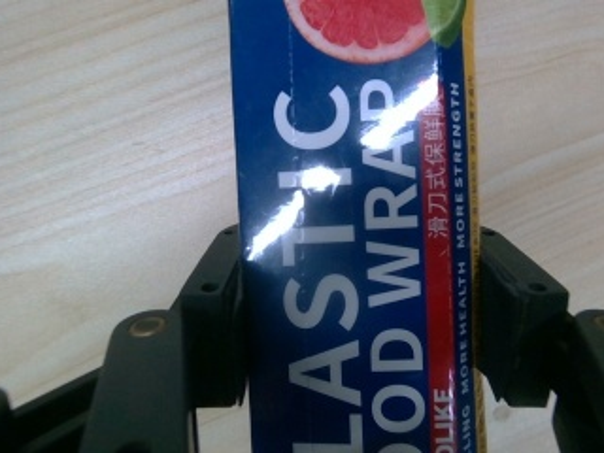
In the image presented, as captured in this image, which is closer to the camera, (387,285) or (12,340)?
(387,285)

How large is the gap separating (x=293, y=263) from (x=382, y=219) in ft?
0.057

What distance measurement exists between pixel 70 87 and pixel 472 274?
0.418 feet

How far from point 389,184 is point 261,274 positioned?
28mm

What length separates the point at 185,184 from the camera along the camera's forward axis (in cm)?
13.2

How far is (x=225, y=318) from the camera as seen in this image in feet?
0.227

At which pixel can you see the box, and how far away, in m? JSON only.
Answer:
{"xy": [352, 189], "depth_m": 0.071}

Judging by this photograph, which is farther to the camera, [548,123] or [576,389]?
[548,123]

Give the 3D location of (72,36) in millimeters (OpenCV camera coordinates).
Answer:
(-71, -58, 127)

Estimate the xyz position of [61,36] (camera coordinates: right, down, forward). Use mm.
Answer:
(-74, -58, 127)

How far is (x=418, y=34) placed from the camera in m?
0.071

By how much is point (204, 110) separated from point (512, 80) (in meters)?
0.104

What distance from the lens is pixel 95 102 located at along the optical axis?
0.129 m

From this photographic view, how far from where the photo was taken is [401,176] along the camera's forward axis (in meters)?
0.071

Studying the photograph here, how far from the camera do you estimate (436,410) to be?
0.070 m

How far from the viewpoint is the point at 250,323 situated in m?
0.075

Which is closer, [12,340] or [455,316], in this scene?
[455,316]

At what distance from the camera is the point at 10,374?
0.133 meters
